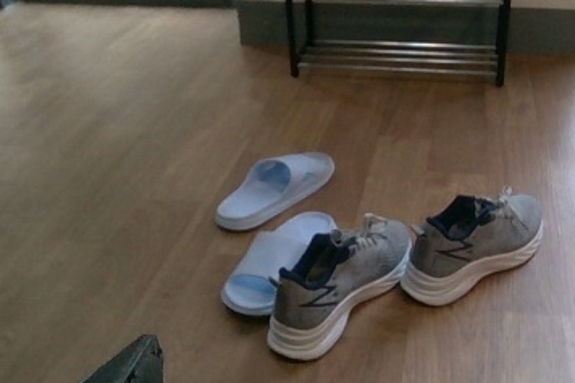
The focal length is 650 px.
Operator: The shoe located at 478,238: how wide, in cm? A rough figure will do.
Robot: 11
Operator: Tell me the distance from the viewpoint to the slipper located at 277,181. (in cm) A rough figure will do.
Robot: 107
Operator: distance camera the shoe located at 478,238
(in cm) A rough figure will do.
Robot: 86
